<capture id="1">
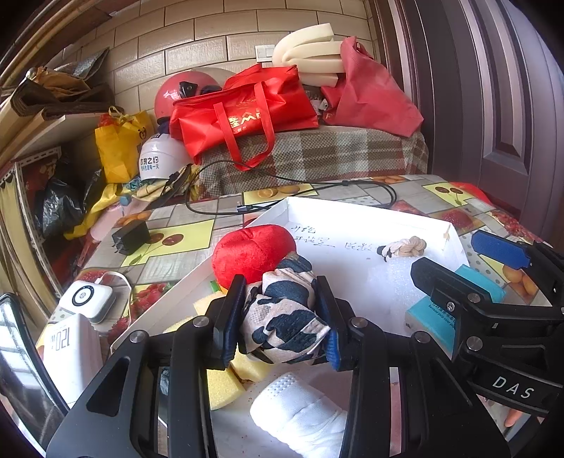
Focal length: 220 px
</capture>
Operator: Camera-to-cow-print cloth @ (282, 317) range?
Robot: 8cm.
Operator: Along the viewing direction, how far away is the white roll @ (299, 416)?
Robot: 8cm.
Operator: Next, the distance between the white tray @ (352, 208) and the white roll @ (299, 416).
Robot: 25cm.
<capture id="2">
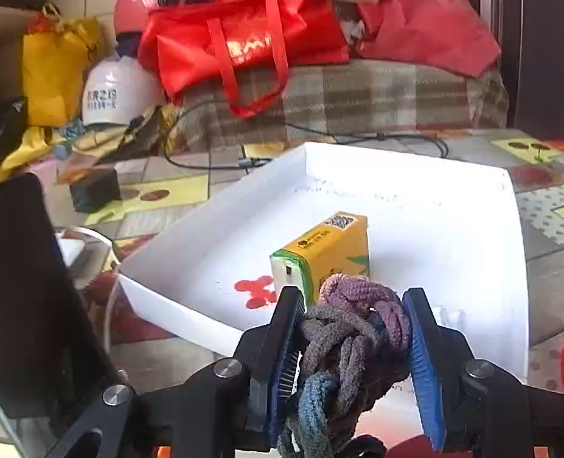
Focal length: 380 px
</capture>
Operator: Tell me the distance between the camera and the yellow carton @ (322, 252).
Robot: 21cm.
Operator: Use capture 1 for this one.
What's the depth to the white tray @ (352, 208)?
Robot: 28cm.
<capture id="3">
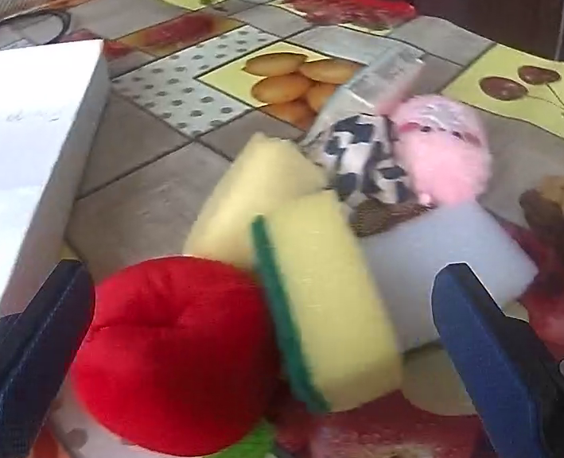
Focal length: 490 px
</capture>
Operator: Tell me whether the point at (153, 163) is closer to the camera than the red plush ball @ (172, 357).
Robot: No.
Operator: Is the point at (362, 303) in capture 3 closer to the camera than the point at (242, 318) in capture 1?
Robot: No.
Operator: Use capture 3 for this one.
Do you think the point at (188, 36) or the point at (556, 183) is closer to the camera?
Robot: The point at (556, 183).
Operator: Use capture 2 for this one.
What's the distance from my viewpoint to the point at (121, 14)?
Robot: 68cm.
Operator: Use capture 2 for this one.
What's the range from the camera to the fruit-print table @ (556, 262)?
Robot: 26cm.
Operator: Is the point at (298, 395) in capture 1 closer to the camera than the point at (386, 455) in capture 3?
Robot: Yes.
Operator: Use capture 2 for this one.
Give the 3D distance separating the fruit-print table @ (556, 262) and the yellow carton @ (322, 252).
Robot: 22cm.
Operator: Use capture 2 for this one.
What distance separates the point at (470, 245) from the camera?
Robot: 30cm.
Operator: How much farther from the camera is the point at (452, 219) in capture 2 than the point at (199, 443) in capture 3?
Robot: 22cm.
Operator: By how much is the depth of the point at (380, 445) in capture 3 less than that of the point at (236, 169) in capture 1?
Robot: 41cm.
